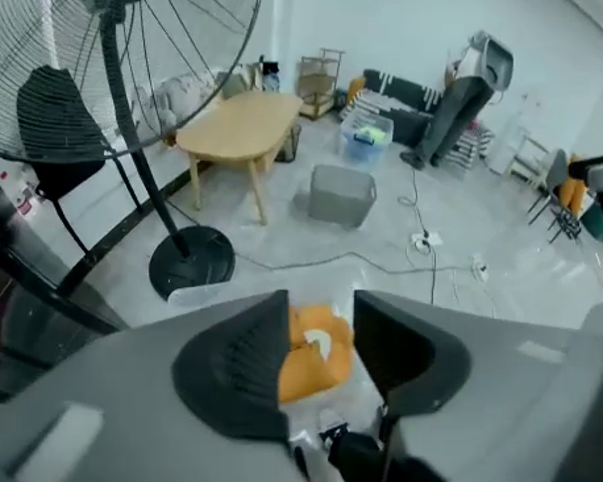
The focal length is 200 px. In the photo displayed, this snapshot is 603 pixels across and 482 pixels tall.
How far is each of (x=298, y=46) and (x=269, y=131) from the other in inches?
57.79

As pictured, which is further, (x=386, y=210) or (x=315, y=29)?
(x=315, y=29)

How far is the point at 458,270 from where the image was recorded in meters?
0.981

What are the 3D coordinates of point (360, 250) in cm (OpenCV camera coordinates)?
(30.8, 5.8, 103.2)

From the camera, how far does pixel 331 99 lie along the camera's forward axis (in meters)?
2.105

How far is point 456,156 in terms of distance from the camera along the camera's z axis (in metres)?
1.644

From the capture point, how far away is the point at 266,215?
1.108 metres

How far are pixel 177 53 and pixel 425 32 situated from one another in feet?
8.312

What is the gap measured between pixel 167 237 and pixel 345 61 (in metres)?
2.685

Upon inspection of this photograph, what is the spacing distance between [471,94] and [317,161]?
1438 mm

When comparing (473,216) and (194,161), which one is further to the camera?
(473,216)

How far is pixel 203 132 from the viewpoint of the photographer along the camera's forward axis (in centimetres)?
77.5

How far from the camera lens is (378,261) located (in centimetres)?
100.0

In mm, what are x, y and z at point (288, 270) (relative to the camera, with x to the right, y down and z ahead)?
(-57, 137, 923)

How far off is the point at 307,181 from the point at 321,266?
0.652 meters

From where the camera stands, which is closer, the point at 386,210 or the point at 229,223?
the point at 229,223

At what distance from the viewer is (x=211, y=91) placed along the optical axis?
3.393ft

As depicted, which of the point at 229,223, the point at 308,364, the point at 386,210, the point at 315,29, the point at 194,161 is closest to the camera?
the point at 308,364

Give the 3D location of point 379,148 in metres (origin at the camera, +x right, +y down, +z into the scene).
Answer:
(0.617, -0.715, 1.359)

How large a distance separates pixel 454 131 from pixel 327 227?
60.38 inches

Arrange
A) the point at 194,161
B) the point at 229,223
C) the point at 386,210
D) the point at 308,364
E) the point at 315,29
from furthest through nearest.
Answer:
the point at 315,29 > the point at 386,210 > the point at 229,223 > the point at 194,161 > the point at 308,364

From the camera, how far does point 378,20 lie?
1.275 m

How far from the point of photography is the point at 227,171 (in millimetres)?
1288
